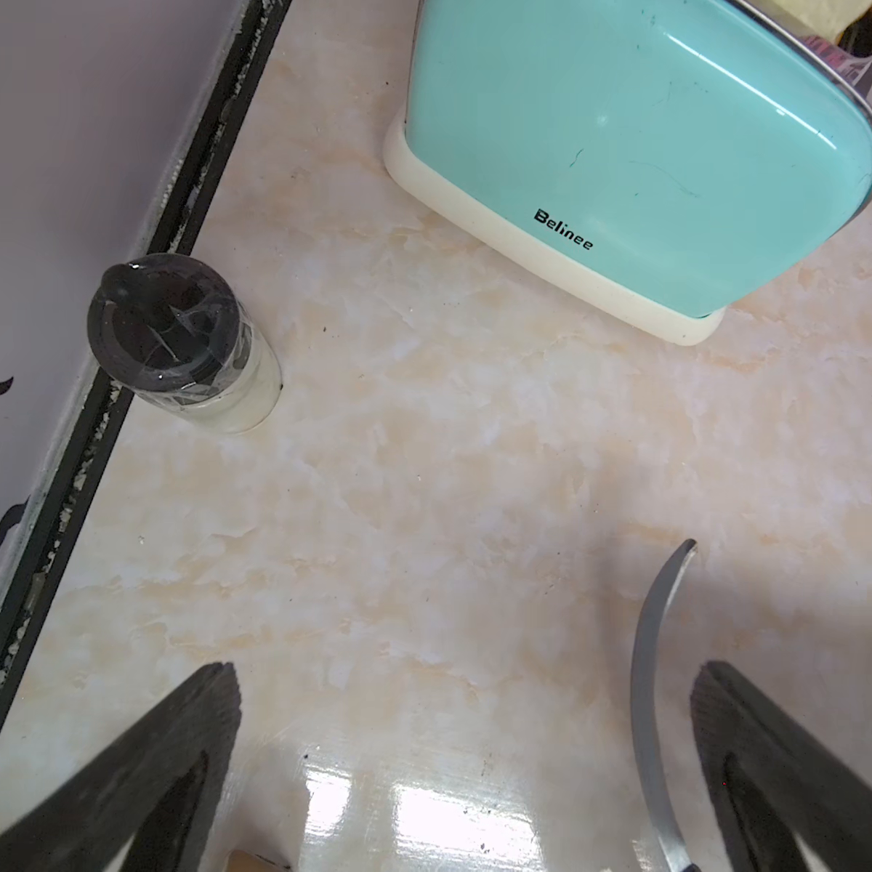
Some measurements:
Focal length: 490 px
(1) How far is the mint-green toaster from the tool's pointing line, up or down, in the wrist camera image? Reply in plain English.
Solution: Just 0.09 m up.
(2) distance from camera to the mint-green toaster? Reply in plain English.
Solution: 0.24 m from the camera.
(3) Where is the mint-green toaster left-right relative to the gripper fingers, and how far? Reply in plain English.
Solution: Estimate: 0.09 m to the right.
